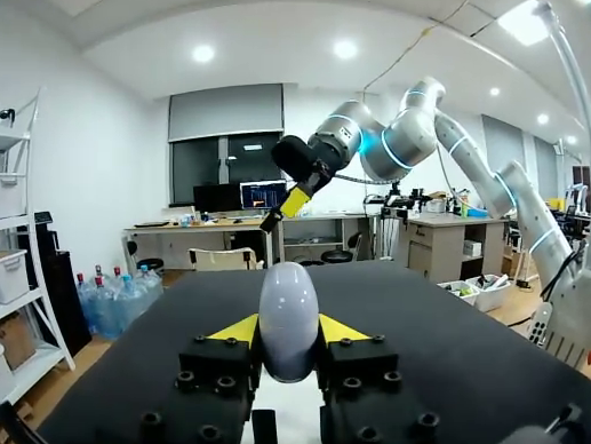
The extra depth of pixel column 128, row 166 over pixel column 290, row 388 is 2.07m.
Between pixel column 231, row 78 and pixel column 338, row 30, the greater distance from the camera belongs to pixel column 231, row 78.
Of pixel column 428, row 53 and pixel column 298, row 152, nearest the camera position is pixel column 298, row 152.
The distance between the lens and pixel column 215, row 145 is 2.92m.
